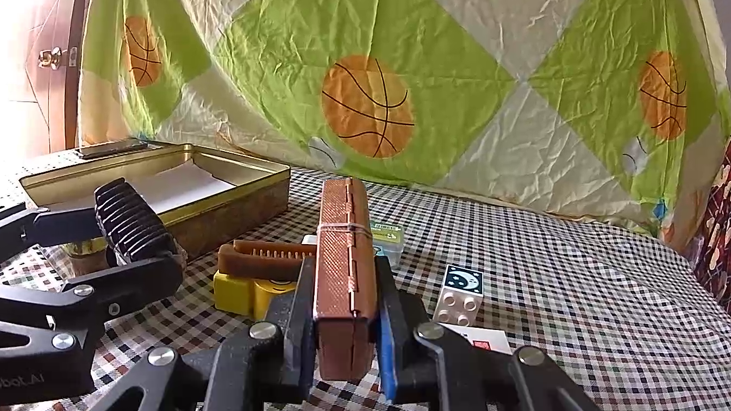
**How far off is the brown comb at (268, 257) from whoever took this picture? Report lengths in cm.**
approximately 20.4 centimetres

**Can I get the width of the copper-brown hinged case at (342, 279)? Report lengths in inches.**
approximately 0.7 inches

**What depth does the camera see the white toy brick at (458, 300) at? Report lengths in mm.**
approximately 217 millimetres

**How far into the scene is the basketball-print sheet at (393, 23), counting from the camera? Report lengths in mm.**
approximately 474 millimetres

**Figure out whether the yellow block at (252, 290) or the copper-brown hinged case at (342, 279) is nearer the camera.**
the copper-brown hinged case

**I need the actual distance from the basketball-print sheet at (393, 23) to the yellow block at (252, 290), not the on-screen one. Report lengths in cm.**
approximately 43.6 centimetres

